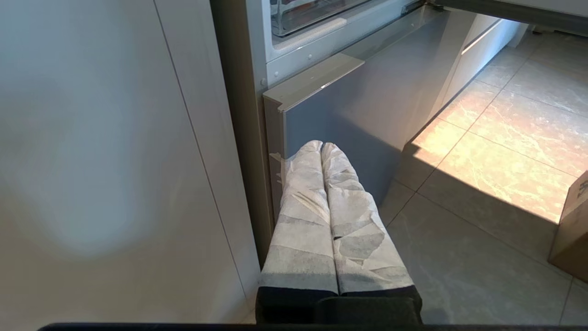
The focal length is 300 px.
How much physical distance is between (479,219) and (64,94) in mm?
1429

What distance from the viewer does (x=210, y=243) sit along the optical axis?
613 millimetres

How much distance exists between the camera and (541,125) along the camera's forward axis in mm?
1707

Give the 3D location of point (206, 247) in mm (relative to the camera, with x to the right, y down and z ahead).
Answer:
(-175, 160, 610)

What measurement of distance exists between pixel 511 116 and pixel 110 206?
6.856 ft

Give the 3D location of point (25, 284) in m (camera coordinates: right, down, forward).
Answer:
(-0.317, 0.138, 0.356)

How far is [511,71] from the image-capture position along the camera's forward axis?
2.145m

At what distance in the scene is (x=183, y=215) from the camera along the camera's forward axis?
1.663 ft

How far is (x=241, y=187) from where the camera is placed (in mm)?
599

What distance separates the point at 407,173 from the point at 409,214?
25.1 centimetres

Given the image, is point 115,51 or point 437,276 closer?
point 115,51

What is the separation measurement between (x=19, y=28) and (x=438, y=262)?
1.263 meters

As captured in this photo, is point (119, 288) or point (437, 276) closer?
point (119, 288)

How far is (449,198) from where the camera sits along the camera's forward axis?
1344 millimetres

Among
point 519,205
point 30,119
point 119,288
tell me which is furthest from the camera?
point 519,205

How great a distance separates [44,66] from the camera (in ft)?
0.872

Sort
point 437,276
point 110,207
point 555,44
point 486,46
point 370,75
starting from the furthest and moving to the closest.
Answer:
point 555,44 > point 486,46 > point 437,276 > point 370,75 > point 110,207

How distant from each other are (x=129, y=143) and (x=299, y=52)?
0.295 m

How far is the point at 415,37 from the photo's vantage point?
2.163ft

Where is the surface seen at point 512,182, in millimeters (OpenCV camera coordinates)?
(1035, 65, 1407)

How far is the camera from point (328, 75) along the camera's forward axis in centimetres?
50.3

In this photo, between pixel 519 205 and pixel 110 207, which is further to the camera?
pixel 519 205

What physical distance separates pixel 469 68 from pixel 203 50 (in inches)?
72.42
